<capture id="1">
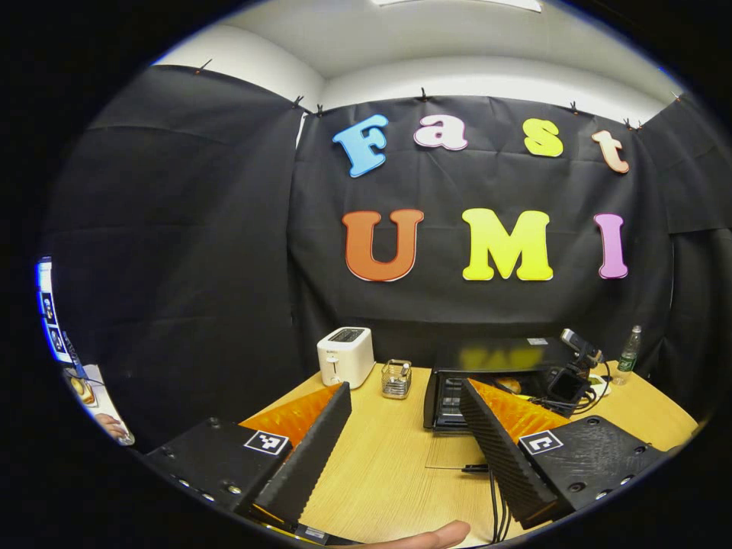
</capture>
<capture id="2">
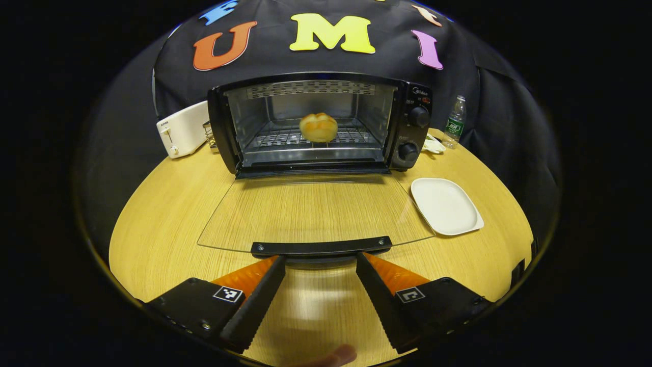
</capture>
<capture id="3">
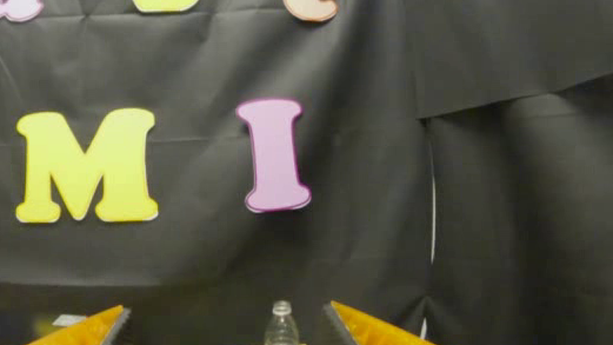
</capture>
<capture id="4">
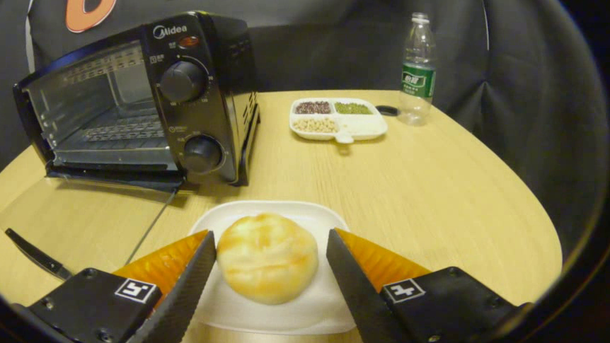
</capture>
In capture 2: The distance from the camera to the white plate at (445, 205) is 213 mm.
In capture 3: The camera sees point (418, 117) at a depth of 1122 mm.
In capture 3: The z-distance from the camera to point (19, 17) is 737 mm.
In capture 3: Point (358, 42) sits 1102 mm from the camera.
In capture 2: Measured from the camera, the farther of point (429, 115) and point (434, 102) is point (434, 102).
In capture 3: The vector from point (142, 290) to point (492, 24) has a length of 1137 mm.
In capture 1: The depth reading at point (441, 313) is 749 mm.
